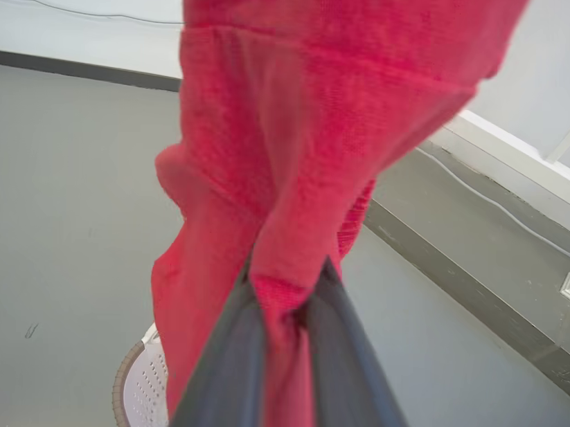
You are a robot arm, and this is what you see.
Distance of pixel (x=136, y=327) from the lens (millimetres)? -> 517mm
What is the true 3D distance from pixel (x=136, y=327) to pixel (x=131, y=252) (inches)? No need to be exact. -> 6in
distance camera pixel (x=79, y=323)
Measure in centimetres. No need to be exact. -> 51cm
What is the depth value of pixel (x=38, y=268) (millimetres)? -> 547mm
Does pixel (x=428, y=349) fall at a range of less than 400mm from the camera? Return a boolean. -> false
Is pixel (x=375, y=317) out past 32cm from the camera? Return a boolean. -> true
